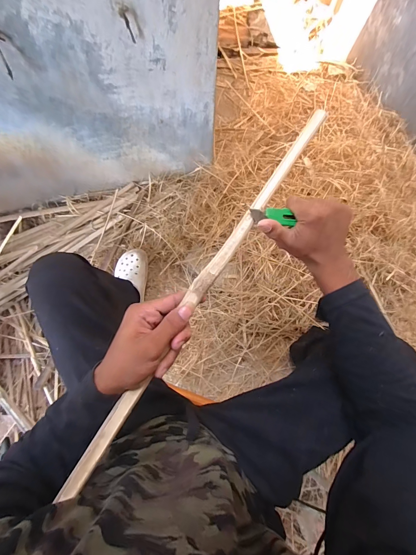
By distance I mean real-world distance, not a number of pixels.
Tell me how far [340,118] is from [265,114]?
0.28m

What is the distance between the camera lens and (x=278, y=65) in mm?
1226

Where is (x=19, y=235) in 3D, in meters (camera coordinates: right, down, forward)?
(-0.632, -0.142, 0.949)

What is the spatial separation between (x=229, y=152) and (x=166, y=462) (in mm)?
920

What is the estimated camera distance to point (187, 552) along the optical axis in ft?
0.77

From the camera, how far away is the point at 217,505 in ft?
1.00

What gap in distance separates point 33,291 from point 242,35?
1445 mm

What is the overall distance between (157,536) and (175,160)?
920mm

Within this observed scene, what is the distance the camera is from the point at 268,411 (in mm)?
514

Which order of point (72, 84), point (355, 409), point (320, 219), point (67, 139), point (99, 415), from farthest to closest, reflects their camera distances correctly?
point (67, 139)
point (72, 84)
point (355, 409)
point (320, 219)
point (99, 415)

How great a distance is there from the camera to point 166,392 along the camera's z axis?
556 millimetres

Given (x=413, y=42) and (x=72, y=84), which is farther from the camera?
(x=413, y=42)

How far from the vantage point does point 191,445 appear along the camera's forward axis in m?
0.44

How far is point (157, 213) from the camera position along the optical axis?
952 mm

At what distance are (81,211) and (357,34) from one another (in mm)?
1285

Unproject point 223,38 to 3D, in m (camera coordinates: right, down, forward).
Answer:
(0.069, -1.070, 1.268)

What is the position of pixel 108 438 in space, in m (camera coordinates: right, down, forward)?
(-0.106, 0.172, 0.303)

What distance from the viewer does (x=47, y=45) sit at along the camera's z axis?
55.7 centimetres

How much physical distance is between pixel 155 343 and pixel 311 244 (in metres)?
0.23

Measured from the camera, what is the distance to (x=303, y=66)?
1209 millimetres

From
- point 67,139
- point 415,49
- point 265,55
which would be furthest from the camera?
point 265,55

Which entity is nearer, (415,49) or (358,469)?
(358,469)
